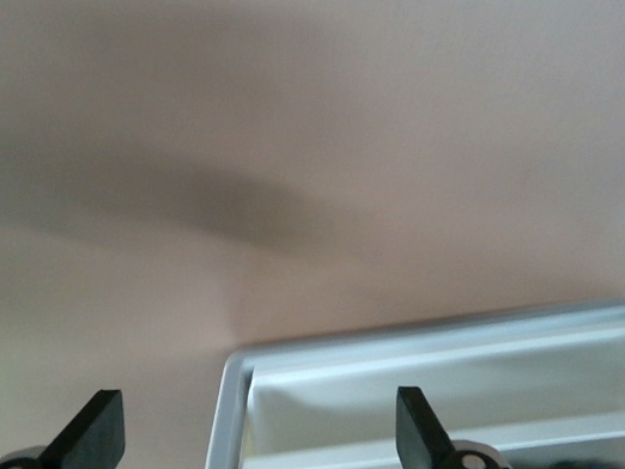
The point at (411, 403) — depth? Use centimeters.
13.7cm

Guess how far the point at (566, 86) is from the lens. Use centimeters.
23.6cm

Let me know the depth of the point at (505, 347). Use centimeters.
29.0cm

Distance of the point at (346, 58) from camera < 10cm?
no

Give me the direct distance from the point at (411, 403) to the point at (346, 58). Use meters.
0.164m

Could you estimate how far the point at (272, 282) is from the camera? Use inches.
11.8in

